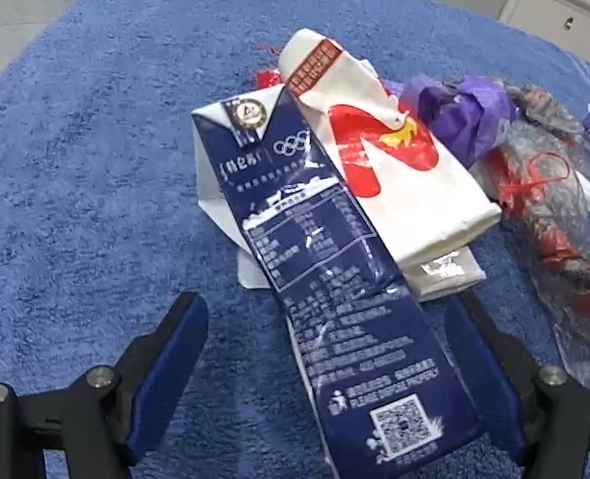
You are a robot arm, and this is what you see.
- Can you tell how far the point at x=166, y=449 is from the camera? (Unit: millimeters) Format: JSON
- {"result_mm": 107}
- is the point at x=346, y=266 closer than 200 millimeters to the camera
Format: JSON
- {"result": true}
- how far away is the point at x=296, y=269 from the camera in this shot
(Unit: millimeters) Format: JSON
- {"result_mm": 103}
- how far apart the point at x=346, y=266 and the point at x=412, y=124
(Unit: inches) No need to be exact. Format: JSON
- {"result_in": 3}
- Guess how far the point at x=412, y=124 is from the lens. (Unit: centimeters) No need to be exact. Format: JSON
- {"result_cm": 15}
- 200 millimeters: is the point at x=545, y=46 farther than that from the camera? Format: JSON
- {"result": true}
